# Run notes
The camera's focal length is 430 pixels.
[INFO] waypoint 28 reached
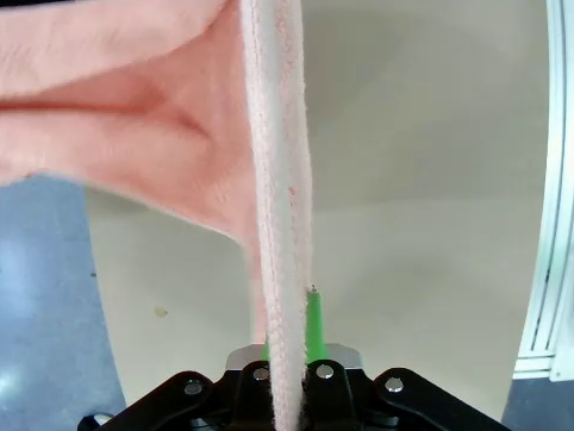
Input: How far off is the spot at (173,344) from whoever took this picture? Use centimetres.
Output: About 59.8 cm.
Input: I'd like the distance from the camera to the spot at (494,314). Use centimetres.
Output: Estimated at 49.9 cm.
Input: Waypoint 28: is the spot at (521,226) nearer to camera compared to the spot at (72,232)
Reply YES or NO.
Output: YES
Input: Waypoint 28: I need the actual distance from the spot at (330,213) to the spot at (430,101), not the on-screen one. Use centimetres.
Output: About 17.3 cm, straight-line.
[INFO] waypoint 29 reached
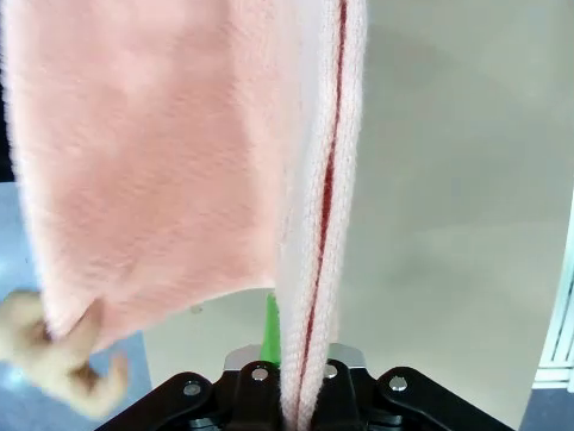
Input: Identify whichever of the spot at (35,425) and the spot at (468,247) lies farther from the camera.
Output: The spot at (35,425) is deeper.
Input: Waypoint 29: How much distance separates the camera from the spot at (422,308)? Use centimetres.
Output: The camera is 52.8 cm from the spot at (422,308).
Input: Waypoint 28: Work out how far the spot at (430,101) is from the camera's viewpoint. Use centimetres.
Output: That's 45.0 cm.
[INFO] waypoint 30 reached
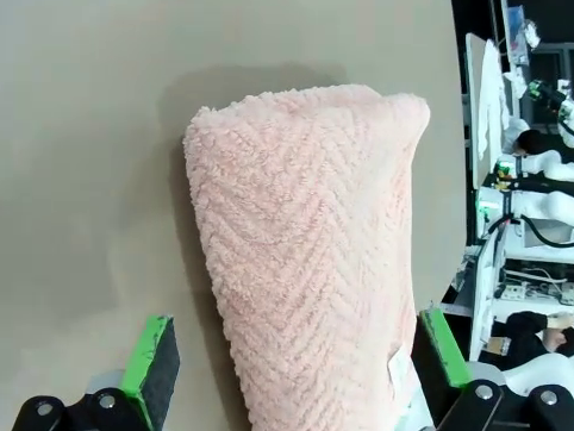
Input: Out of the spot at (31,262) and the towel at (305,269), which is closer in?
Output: Going with the spot at (31,262).
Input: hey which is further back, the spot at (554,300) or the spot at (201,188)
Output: The spot at (554,300) is more distant.
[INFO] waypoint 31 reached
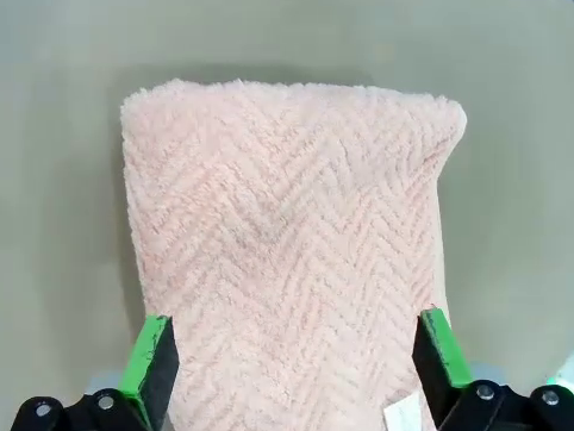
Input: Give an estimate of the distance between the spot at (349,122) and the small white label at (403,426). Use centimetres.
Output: 18.5 cm
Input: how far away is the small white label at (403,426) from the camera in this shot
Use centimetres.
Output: The camera is 23.9 cm from the small white label at (403,426).
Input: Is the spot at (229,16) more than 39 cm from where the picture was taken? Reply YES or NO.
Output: NO
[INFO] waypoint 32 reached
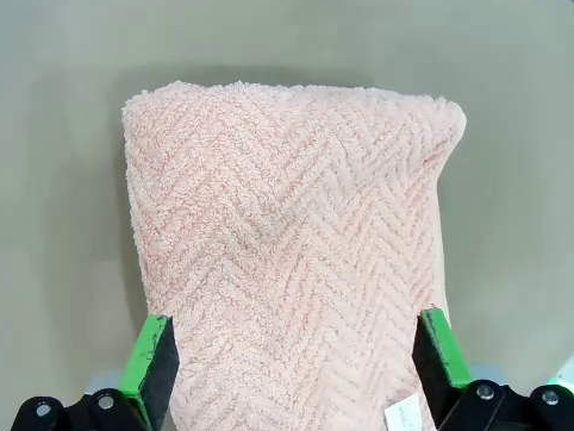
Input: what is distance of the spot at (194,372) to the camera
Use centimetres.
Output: Approximately 19.1 cm.
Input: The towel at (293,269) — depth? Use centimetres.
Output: 21.9 cm from the camera.
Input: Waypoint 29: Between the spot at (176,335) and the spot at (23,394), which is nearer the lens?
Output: The closer one is the spot at (176,335).
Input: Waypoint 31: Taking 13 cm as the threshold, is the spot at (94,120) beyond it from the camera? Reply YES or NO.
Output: YES
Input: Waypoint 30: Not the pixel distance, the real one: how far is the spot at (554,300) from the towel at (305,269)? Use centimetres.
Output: approx 505.5 cm
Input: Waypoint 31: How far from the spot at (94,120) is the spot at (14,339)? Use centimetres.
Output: roughly 11.9 cm
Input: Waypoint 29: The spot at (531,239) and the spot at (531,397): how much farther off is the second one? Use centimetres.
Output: 100.0 cm behind.
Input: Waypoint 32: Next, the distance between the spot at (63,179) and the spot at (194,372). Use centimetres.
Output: It comes to 11.4 cm.
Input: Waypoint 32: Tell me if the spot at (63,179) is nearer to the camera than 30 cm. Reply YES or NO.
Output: YES
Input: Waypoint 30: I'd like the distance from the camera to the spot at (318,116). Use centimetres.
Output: Approximately 18.7 cm.
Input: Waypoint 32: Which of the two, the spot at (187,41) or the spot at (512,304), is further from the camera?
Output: The spot at (512,304) is further.
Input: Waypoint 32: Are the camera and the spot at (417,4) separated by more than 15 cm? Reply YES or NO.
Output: YES
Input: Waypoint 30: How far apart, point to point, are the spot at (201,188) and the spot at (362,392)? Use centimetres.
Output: ~15.4 cm
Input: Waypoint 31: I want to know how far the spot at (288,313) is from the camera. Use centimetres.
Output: 20.1 cm.
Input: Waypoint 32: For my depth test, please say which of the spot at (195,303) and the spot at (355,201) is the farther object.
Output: The spot at (355,201) is the farther one.
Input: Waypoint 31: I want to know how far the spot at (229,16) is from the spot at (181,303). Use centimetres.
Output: Around 17.0 cm, point to point.
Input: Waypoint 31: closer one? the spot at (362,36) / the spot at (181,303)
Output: It's the spot at (181,303).
